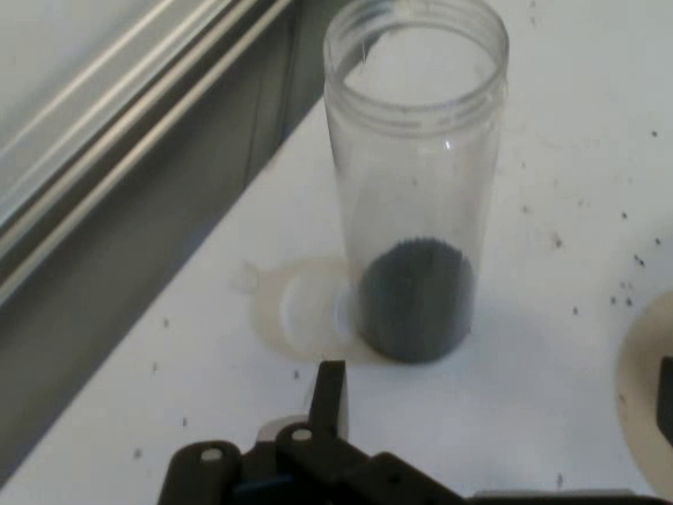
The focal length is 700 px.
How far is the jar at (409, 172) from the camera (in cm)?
26.0
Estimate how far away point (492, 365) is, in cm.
36.4
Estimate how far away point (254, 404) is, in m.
0.36
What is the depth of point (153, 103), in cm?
51.7
